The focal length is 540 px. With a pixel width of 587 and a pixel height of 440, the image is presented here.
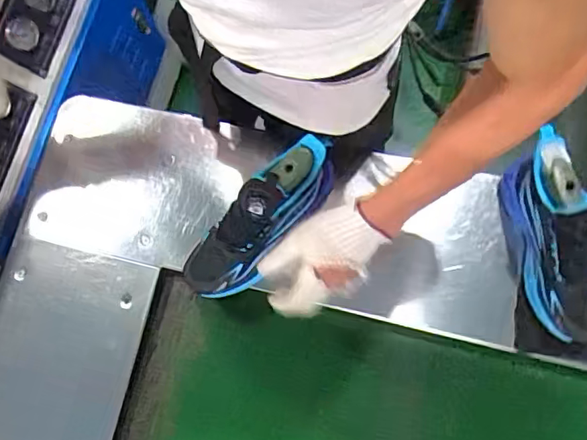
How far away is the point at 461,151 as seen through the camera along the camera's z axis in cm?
50.0

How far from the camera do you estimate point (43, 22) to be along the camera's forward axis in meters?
0.915

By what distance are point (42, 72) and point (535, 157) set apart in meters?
0.798

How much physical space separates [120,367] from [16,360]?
0.523ft

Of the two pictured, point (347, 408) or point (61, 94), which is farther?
point (61, 94)

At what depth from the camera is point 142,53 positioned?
3.896 ft

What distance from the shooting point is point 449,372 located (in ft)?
2.480

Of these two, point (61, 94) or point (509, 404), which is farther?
point (61, 94)

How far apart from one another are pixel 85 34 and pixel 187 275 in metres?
0.560

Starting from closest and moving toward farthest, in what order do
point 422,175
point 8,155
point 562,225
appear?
point 422,175 → point 562,225 → point 8,155

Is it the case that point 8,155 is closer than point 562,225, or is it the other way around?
point 562,225

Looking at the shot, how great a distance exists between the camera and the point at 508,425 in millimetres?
737

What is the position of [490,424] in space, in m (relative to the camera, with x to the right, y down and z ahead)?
(0.265, 0.275, 0.741)

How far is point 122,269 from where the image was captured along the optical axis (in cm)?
78.0

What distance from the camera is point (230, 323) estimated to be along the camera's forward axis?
2.510ft

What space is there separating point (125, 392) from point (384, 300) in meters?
0.395

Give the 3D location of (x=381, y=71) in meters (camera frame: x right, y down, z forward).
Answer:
(0.095, -0.161, 0.590)

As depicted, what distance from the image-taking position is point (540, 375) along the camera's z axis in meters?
0.732

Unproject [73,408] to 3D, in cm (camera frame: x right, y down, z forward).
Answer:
(-31.2, 26.7, 74.3)

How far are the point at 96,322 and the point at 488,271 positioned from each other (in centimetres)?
56.4

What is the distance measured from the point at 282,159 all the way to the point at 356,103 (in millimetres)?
118

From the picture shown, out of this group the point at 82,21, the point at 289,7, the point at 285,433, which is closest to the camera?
the point at 289,7

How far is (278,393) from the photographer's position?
29.43 inches
